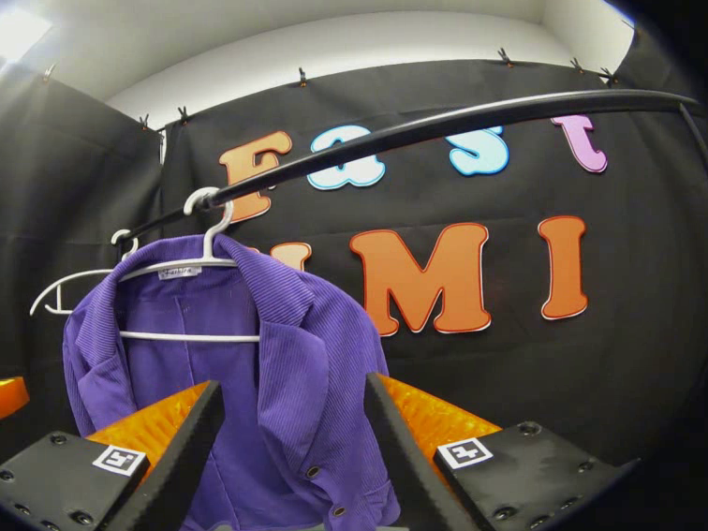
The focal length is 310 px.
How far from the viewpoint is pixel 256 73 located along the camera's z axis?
5.331 ft

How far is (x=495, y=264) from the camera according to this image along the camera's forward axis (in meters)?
0.785

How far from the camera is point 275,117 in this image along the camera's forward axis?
1.001m

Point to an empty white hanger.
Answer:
[79, 287]

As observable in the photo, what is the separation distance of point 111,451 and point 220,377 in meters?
0.275

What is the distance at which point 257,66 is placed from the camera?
1.634m

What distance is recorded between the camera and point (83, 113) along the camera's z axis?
598 mm

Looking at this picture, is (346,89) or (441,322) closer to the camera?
(441,322)

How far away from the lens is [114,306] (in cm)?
26.1

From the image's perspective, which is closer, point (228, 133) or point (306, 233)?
point (306, 233)

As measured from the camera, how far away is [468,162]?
84.4 cm

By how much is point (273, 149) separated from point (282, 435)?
1.010 metres

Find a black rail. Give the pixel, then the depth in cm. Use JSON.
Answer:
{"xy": [435, 128], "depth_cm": 18.0}

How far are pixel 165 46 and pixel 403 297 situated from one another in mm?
2769

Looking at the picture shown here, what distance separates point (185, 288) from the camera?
302 mm

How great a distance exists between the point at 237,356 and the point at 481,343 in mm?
693

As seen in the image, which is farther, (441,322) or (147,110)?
(147,110)

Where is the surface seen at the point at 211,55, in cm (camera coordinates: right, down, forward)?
(-110.2, -208.6, 174.0)

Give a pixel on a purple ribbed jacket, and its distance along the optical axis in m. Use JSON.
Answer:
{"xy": [257, 376], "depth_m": 0.306}

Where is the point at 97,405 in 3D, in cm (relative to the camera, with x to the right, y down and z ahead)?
(-26.4, 18.5, 19.9)
